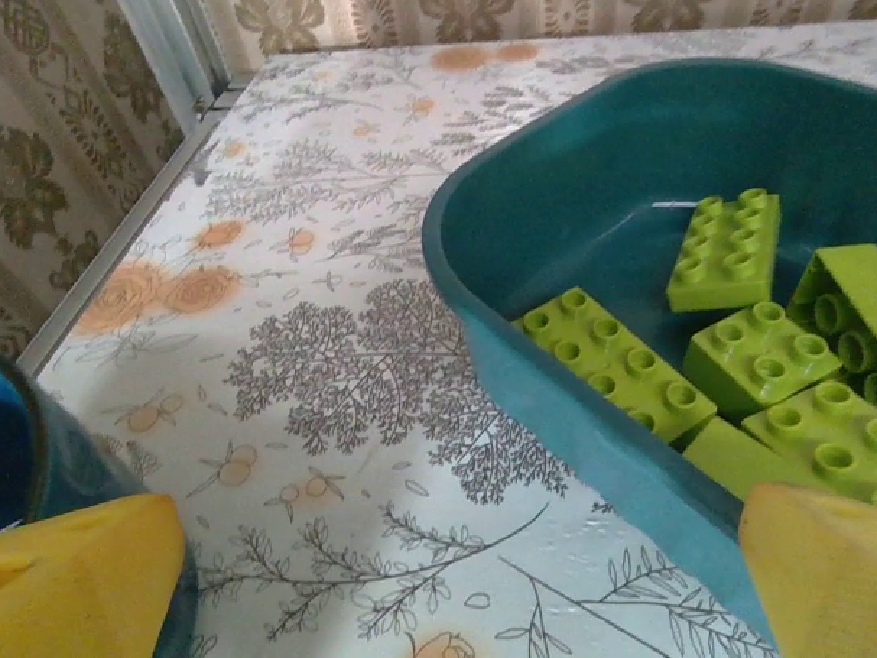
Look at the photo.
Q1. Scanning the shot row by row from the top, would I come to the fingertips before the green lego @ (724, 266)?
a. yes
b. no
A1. b

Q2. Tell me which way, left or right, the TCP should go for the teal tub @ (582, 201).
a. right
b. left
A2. a

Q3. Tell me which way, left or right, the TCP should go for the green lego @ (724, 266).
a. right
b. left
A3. a

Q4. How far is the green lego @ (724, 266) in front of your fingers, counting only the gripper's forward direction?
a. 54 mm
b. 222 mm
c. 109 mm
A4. c

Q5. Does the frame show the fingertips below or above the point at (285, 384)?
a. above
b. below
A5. b

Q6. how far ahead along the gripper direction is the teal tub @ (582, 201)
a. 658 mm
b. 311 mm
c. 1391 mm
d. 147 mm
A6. d

